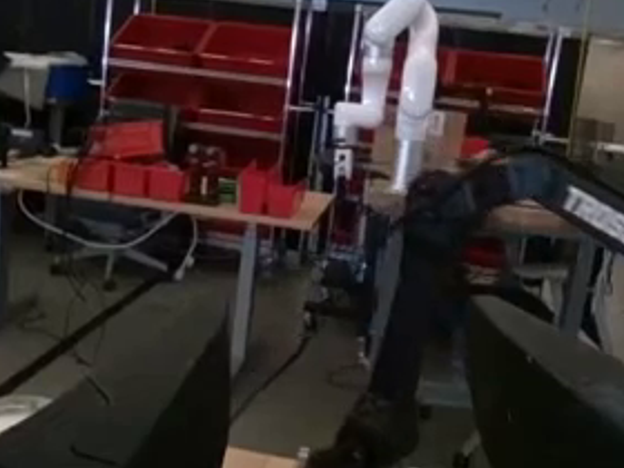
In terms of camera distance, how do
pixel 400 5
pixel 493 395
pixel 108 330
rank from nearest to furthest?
pixel 493 395 < pixel 400 5 < pixel 108 330

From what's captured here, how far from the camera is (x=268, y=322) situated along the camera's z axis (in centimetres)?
383.1

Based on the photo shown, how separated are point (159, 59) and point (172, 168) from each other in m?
1.761

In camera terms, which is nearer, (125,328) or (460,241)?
(460,241)

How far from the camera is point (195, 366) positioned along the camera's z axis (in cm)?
8.0

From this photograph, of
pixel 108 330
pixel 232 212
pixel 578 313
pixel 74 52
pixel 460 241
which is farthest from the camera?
pixel 74 52

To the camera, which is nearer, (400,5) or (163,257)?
(400,5)

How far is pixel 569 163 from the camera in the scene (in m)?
0.589

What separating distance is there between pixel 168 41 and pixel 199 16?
12.07 inches

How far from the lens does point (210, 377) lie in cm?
8.6

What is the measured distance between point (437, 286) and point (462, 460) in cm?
219.3

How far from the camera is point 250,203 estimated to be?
2859mm

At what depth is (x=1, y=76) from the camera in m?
4.571

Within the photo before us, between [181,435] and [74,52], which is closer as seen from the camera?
[181,435]

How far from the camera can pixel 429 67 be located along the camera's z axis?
212.0cm

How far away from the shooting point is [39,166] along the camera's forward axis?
10.195 feet

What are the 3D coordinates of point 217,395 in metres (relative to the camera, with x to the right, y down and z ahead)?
(-0.012, 0.020, 0.091)

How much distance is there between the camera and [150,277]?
164.14 inches

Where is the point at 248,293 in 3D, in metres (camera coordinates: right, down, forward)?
(-0.277, 0.253, 3.133)

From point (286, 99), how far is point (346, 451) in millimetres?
3373

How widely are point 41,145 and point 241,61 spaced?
1377 millimetres

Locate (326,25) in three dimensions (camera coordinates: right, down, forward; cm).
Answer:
(8.4, -125.9, 431.7)
